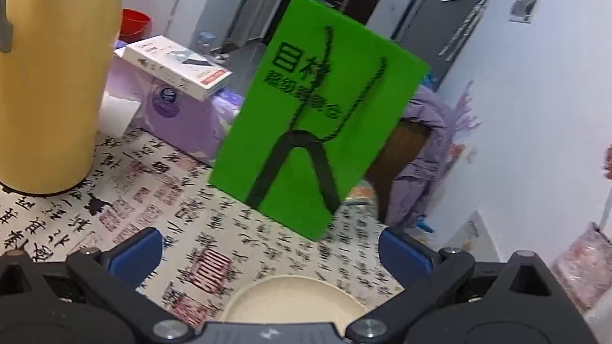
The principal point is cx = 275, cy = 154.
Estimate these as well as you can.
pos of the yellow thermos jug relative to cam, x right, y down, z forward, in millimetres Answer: (-176, -117, 217)
